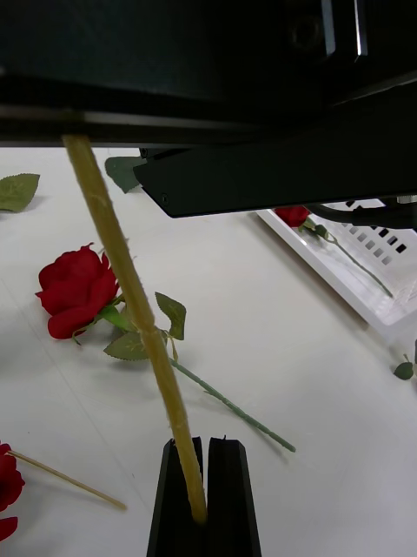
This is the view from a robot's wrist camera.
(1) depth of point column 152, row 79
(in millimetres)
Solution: approximately 47 millimetres
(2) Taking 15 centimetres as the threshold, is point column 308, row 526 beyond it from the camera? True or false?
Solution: true
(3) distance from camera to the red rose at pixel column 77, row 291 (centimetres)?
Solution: approximately 30.1 centimetres
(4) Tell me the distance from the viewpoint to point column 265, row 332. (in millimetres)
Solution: approximately 472 millimetres
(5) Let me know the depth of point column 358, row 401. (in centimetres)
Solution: approximately 47.0 centimetres
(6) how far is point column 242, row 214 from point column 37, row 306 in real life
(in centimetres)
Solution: approximately 42.1 centimetres
